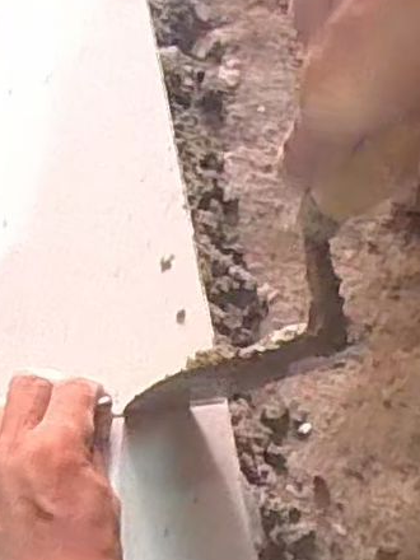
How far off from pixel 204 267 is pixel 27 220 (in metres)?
0.109

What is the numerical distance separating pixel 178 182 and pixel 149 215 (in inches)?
1.25

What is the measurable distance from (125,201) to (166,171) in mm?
35

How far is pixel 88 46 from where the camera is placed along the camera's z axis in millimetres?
544

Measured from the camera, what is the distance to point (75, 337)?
18.26 inches

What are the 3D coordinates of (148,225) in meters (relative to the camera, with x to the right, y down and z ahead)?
(-0.037, -0.032, 0.491)

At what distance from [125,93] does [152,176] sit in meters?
0.065

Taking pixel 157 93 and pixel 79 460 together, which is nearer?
pixel 79 460

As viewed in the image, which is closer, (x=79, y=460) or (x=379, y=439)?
(x=79, y=460)

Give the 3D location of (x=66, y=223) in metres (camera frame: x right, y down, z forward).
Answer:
(-0.085, -0.034, 0.489)

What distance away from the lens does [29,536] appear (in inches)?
13.37

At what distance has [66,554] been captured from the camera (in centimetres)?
33.9

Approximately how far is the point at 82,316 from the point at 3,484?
5.32 inches

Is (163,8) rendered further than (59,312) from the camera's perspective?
Yes

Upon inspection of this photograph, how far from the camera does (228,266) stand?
0.505 m

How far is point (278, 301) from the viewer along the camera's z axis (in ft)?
1.705

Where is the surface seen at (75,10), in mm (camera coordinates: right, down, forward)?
(-90, -179, 556)

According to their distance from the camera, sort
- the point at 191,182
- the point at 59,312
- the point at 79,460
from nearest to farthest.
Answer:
the point at 79,460 < the point at 59,312 < the point at 191,182

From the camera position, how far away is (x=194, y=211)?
50.7 cm

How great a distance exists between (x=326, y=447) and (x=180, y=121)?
227 mm

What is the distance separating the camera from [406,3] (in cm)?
21.3

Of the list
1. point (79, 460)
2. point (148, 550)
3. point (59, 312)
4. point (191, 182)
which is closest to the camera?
point (79, 460)

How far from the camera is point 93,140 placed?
1.689ft
